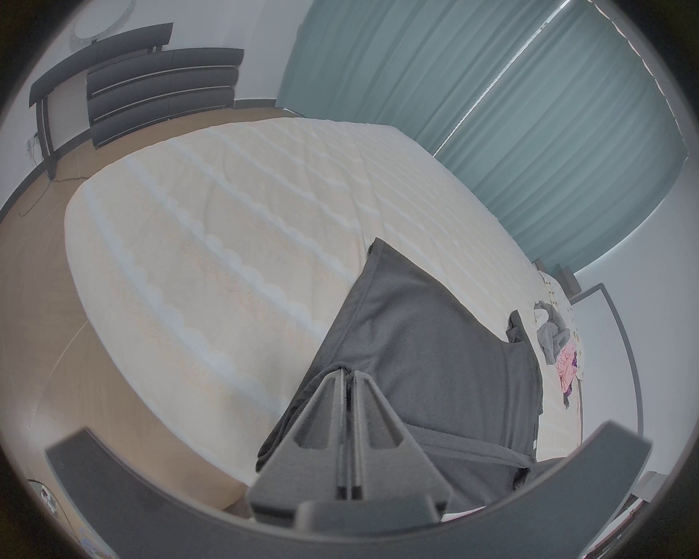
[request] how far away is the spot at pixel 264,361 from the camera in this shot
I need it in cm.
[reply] Somewhere near 14.3 centimetres.
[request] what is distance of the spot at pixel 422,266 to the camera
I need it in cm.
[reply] Approximately 30.8 centimetres.
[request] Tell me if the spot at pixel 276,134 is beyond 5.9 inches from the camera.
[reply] yes
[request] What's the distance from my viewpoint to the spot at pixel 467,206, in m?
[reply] Depth: 0.717 metres.
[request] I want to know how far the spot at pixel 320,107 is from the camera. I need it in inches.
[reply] Somewhere near 54.6 inches.
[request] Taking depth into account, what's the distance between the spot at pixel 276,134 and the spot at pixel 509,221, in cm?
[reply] Around 173.9 centimetres.
